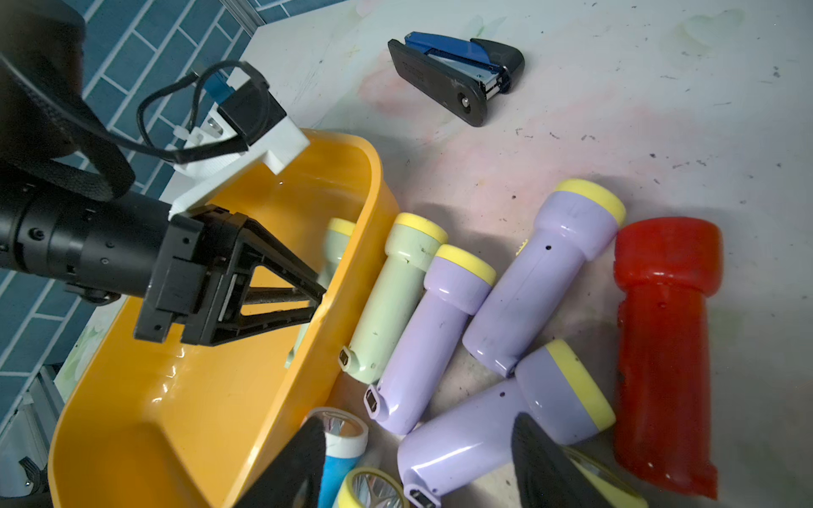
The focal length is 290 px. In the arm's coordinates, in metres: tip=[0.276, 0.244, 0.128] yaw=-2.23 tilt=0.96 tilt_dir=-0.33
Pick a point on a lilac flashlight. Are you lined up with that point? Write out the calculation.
Lilac flashlight: at (484, 431)
Going straight down, the gripper lands at: (473, 417)
Gap right in the image ≈ 0.006 m
Gap up in the image ≈ -0.006 m
Image right, in the arm's axes = (cos(yaw), sin(yaw)) = (cos(-2.23), sin(-2.23)) = (-0.612, -0.790)
Image up, in the arm's axes = (-sin(yaw), cos(yaw)) = (0.790, -0.612)
Move = gap right × image right + gap up × image up = 0.006 × (-0.612, -0.790) + (-0.006) × (0.790, -0.612) = (-0.008, -0.001) m
Target = tip + move = (0.276, 0.244) + (-0.008, -0.001) = (0.268, 0.243) m
Length of the move = √((-0.008)² + (-0.001)²) = 0.008 m
Lined up (within 0.02 m)? 0.008 < 0.02, so yes
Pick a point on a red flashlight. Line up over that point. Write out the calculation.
Red flashlight: at (664, 352)
Going straight down, the gripper lands at: (473, 417)
Gap right in the image ≈ 0.097 m
Gap up in the image ≈ 0.030 m
Image right, in the arm's axes = (cos(yaw), sin(yaw)) = (cos(-2.23), sin(-2.23)) = (-0.612, -0.790)
Image up, in the arm's axes = (-sin(yaw), cos(yaw)) = (0.790, -0.612)
Move = gap right × image right + gap up × image up = 0.097 × (-0.612, -0.790) + 0.030 × (0.790, -0.612) = (-0.036, -0.095) m
Target = tip + move = (0.276, 0.244) + (-0.036, -0.095) = (0.240, 0.149) m
Length of the move = √((-0.036)² + (-0.095)²) = 0.102 m
Lined up before moving (within 0.02 m)? 0.102 ≥ 0.02, so no
